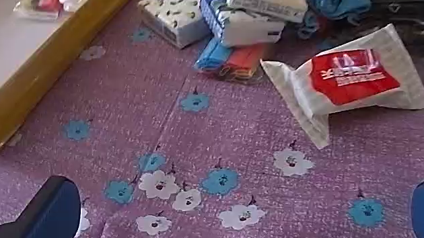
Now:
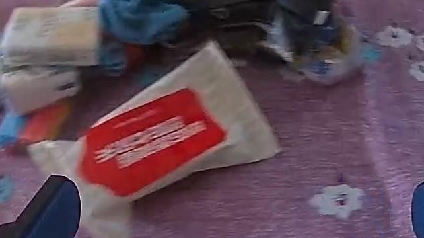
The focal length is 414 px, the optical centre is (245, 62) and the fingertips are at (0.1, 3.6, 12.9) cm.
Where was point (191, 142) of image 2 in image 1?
[378, 83]
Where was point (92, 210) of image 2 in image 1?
[314, 112]
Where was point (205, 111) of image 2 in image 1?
[384, 67]
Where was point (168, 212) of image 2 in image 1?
[351, 130]
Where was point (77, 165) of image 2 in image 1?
[305, 78]
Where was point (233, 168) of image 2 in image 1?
[398, 110]
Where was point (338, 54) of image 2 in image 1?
out of view
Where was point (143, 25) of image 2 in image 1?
[340, 3]
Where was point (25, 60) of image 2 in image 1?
[247, 4]
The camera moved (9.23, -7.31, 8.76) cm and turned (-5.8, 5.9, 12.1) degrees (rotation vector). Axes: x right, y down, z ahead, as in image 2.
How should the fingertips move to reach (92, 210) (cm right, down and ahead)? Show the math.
Same point in image 1: (314, 112)
Lens distortion: too large to triangulate
Depth ≈ 17.8 cm
Right of the camera ≈ -7.2 cm
Down from the camera ≈ 7.0 cm
From the fingertips = (right, down, depth) - fingertips = (-7.2, 7.0, 17.8) - (0.1, 3.6, 12.9) = (-7.3, 3.4, 4.9) cm
Between the fingers? no
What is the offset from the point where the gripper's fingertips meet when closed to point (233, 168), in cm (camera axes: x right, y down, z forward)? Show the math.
Same point in image 1: (398, 110)
Lens distortion: large, but it mostly cancels out here
Corrected for the turn = (398, 110) rotated by (5.8, -5.9, -12.1) degrees = (353, 40)
Shift in y = 40 - 168 = -128 px
Pixels from centre = 40 - 62 = -22 px
Depth = (focal length × move down - pixels from centre × move ahead) / shift = (414 × (-7.31) - (-22) × 8.76) / (-128) = (-3026.34 - (-192.72)) / (-128) = -2833.62 / (-128) = 22.1 cm
Right of the camera = (x - centre x) × depth / focal length = (233 - 245) × 22.1 / 414 = -0.6 cm
Down from the camera = (y - centre y) × depth / focal length = (168 - 62) × 22.1 / 414 = 5.7 cm
From the fingertips = (right, down, depth) - fingertips = (-0.6, 5.7, 22.1) - (0.1, 3.6, 12.9) = (-0.7, 2.1, 9.2) cm
Between the fingers? no
